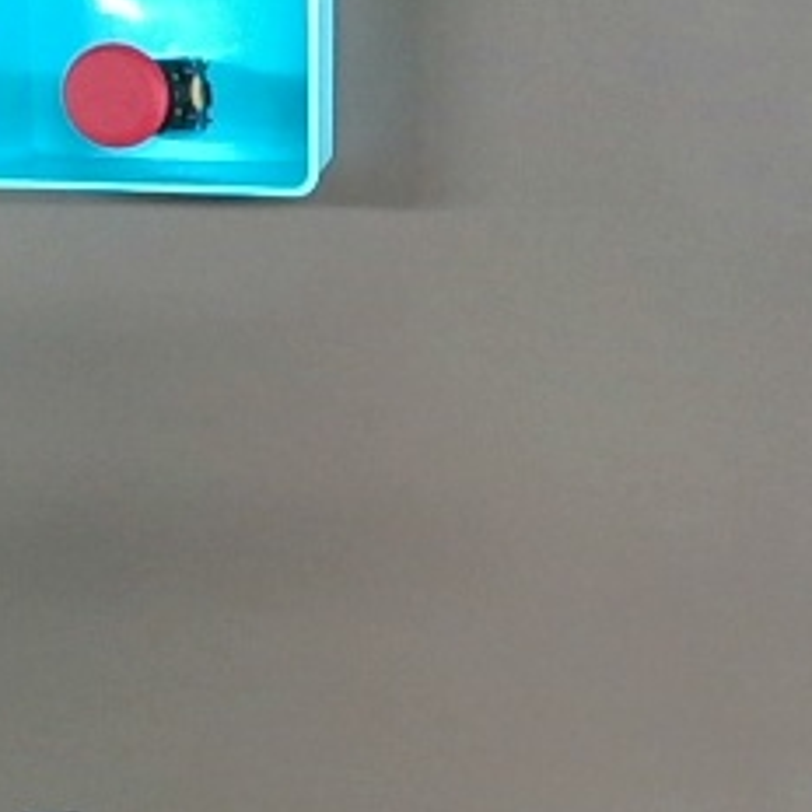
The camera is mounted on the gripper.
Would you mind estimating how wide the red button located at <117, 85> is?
~3.9 cm
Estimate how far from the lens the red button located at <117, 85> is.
~49.8 cm
